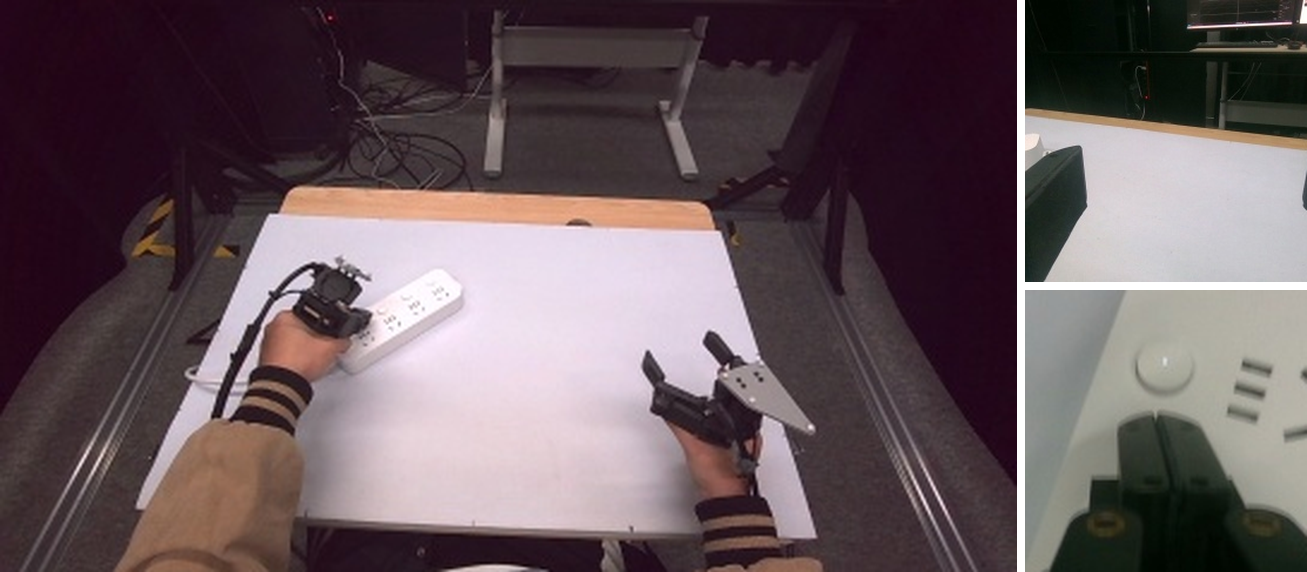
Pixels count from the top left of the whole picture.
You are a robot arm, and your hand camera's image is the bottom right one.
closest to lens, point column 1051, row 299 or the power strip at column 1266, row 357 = power strip at column 1266, row 357
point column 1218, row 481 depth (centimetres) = 8.1
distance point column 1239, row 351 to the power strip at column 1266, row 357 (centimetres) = 0.7
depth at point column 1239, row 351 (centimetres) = 12.6
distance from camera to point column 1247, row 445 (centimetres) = 11.9
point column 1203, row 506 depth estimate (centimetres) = 7.9
